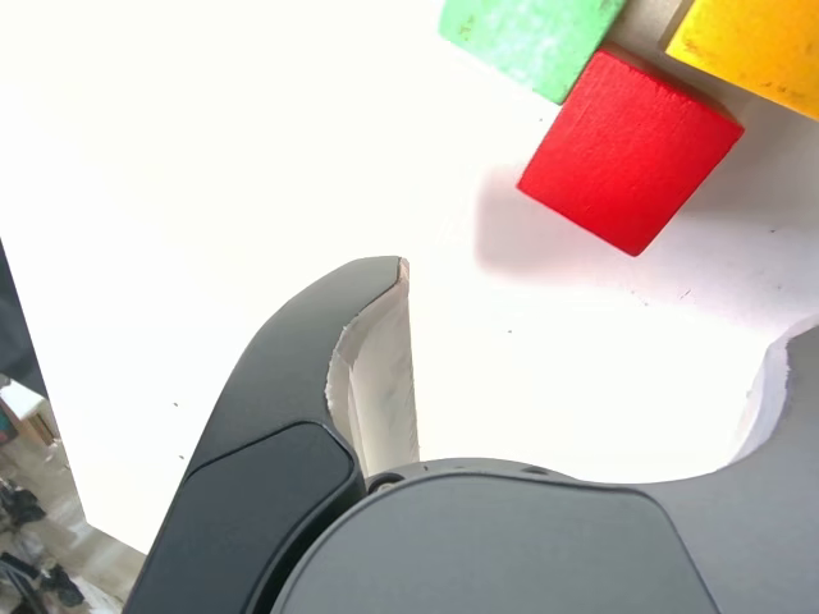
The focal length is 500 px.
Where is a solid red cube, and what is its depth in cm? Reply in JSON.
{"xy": [632, 143], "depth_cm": 12.7}
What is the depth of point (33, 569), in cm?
275.4
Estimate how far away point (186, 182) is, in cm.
23.8
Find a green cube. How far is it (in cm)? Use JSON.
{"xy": [539, 41], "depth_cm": 12.3}
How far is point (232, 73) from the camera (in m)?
0.200
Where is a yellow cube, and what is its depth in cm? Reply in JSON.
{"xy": [758, 45], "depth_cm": 10.9}
